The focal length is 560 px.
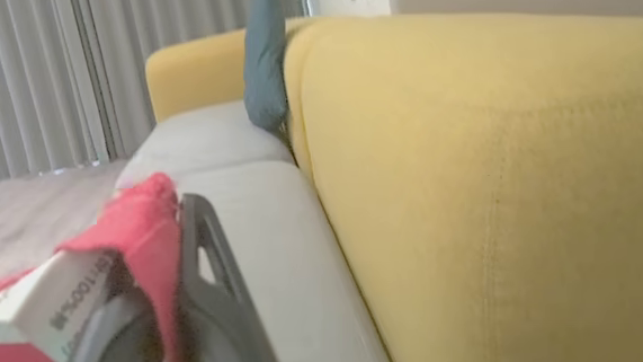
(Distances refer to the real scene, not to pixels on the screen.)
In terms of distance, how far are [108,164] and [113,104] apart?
413 mm

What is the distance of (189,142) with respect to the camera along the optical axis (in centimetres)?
187.0

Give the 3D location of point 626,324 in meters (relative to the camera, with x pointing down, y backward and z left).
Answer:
(0.099, -0.449, -0.205)

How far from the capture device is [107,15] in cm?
336.7

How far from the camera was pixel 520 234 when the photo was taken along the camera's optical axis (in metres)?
0.440

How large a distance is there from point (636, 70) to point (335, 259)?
0.575 metres

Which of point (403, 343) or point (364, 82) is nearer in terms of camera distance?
point (403, 343)

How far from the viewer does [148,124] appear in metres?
3.589

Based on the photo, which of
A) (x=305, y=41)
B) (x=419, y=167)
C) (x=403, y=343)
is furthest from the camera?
(x=305, y=41)

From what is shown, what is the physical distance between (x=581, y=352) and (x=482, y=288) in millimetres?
77

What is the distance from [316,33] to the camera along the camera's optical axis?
154.4cm

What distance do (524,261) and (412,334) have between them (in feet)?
0.664

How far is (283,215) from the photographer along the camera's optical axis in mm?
1127

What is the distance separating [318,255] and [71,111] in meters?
3.074

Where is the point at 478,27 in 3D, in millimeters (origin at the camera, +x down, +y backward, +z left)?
(-172, -683, -169)

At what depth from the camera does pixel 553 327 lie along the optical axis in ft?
1.479

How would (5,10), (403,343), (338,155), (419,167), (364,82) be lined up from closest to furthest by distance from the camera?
(419,167), (403,343), (364,82), (338,155), (5,10)

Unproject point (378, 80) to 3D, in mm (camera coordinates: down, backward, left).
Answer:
(-125, -729, -67)

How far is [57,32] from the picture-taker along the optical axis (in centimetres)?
332.3

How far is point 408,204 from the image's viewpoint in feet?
1.852

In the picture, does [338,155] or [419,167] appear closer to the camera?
[419,167]

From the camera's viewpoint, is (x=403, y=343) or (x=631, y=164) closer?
(x=631, y=164)

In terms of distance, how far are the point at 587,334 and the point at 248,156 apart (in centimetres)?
123.4
